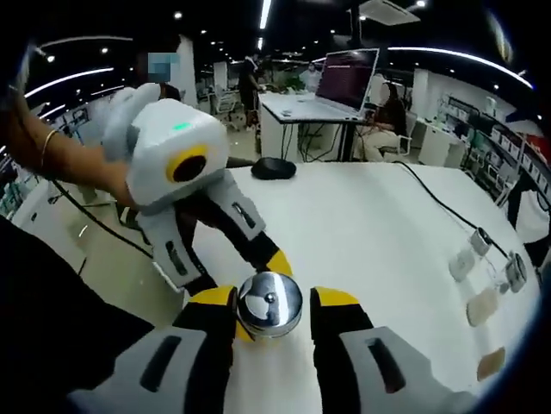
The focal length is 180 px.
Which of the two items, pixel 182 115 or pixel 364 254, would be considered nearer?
pixel 182 115

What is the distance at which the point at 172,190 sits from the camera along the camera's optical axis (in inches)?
3.94

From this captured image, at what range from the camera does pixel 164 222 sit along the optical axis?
0.378ft

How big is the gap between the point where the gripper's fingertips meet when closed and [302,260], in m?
0.113

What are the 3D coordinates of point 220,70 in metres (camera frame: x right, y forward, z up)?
(-1.572, 4.230, 4.155)

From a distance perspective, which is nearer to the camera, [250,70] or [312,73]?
[250,70]

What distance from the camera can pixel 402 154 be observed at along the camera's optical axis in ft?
5.399

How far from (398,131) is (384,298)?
2173mm

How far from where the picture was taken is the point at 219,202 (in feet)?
0.474

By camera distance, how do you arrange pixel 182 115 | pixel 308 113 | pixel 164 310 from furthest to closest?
pixel 164 310
pixel 308 113
pixel 182 115

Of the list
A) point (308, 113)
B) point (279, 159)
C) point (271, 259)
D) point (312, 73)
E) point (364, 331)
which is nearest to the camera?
point (364, 331)

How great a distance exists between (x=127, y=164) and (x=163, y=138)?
0.038 m

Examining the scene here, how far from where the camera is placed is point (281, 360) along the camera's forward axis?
133 millimetres

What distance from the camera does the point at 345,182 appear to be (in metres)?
0.391

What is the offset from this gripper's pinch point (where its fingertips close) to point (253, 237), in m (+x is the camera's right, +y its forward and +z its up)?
(-0.027, 0.019, 0.030)

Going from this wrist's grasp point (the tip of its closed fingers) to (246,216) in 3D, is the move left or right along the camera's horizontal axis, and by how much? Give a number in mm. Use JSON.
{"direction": "left", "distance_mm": 33}

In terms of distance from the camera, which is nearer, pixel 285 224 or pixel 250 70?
pixel 285 224

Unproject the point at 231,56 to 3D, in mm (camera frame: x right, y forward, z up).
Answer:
(-1242, 3981, 4523)

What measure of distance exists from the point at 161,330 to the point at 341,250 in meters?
0.244

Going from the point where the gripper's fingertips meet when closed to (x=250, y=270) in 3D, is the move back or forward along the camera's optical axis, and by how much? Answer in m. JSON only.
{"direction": "forward", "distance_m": 0.096}

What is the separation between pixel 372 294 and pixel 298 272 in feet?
0.340

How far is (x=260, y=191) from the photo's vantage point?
36.1cm

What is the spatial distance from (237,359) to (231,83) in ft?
19.229

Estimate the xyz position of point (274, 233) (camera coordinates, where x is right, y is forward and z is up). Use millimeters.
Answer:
(3, 274, -40)

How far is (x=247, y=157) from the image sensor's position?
2.322 m

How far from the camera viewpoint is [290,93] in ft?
7.891

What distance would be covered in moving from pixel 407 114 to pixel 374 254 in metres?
2.281
